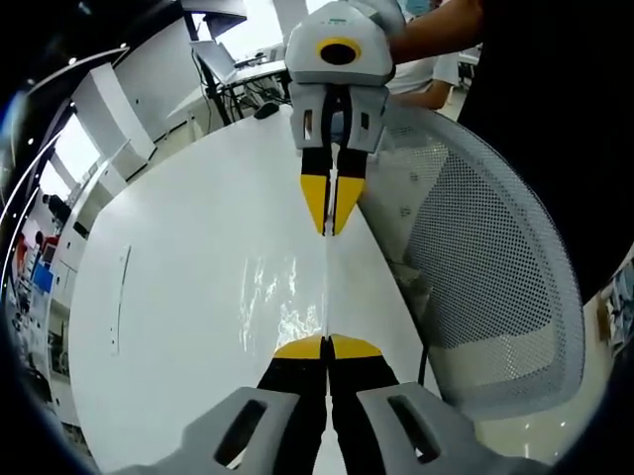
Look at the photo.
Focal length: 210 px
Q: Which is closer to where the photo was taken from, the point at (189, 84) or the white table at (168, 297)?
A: Looks like the white table at (168, 297).
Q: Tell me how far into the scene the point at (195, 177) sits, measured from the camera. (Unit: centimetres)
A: That's 49.1 cm.
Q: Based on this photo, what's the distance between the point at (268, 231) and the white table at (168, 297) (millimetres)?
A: Somewhere around 232 mm.
